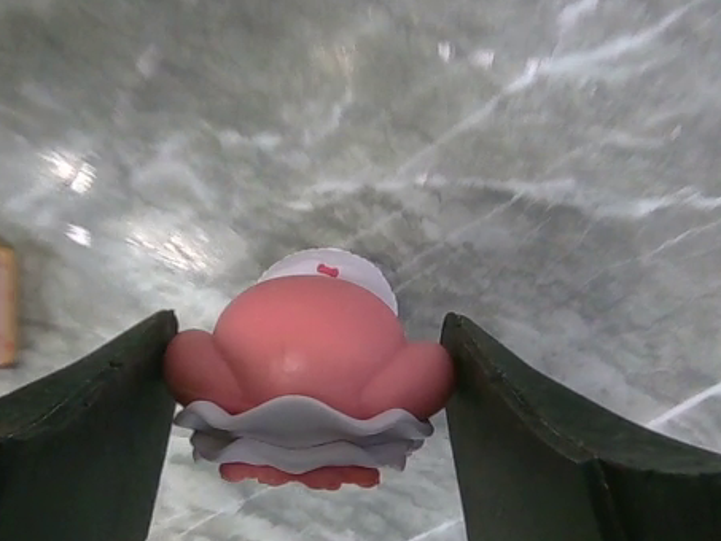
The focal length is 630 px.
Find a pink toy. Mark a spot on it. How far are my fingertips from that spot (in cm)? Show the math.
Where the fingertips would meet: pixel (309, 329), depth ≈ 14.9 cm
Pink toy: pixel (311, 390), depth ≈ 11.5 cm
Forward = object depth - fingertip depth = 11.5 - 14.9 = -3.4 cm
Right of the fingertips ≈ 0.1 cm
Down from the fingertips ≈ 0.7 cm
Total distance = √(forward² + right² + down²) = √((-3.4)² + 0.1² + 0.7²) = 3.5 cm
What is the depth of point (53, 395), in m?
0.093
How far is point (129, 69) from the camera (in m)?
0.181
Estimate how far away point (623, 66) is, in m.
0.168
